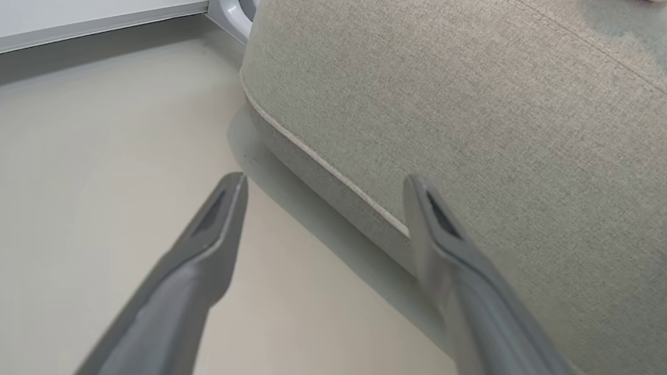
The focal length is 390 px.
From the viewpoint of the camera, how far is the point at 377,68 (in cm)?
31.8

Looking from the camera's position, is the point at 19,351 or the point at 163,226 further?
the point at 163,226

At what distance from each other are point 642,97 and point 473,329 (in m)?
0.271

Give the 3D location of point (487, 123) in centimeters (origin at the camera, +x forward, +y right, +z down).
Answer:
(29.1, 11.4, -4.8)

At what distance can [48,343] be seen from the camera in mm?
313

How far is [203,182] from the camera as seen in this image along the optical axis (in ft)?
1.553

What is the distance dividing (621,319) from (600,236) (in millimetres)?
75

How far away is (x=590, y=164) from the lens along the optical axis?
0.270m

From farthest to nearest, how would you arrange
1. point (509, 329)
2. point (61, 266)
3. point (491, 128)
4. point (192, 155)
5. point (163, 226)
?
point (192, 155) → point (163, 226) → point (61, 266) → point (491, 128) → point (509, 329)

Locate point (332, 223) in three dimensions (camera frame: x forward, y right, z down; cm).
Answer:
(50.7, -0.1, 4.6)

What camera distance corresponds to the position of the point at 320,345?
1.319 ft

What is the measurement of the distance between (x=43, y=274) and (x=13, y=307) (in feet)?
0.115

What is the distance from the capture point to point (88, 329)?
13.05 inches

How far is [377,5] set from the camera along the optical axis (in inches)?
11.90

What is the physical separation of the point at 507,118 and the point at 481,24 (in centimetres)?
7.1

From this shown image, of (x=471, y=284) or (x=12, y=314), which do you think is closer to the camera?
(x=471, y=284)

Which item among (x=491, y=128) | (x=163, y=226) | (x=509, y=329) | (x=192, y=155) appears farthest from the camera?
(x=192, y=155)

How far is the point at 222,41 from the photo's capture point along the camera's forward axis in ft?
2.219

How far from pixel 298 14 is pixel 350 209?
20.6 centimetres

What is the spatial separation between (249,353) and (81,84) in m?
0.414

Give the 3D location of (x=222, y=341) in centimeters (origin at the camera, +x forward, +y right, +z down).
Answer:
(36.7, -10.5, 14.5)

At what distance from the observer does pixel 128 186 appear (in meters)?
0.431
